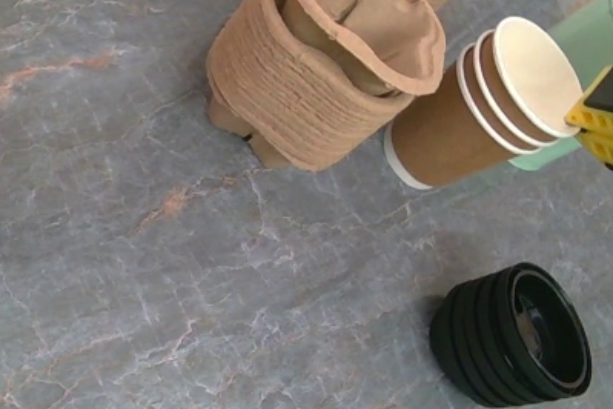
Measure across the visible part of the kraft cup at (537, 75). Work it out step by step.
Real size ≈ 8.5 cm
Endpoints: (506, 19), (570, 134)
Apparent size = √((570 − 506)² + (134 − 19)²) = 132 px
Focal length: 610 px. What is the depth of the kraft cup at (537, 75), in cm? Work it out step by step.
Depth = focal length × real size ÷ apparent size = 610 × 8.5 ÷ 132 = 39.3 cm
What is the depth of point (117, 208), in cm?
34.2
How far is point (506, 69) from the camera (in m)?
0.383
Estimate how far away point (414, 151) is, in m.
0.447
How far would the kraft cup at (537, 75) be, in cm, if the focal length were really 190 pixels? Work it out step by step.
Depth = focal length × real size ÷ apparent size = 190 × 8.5 ÷ 132 = 12.2 cm
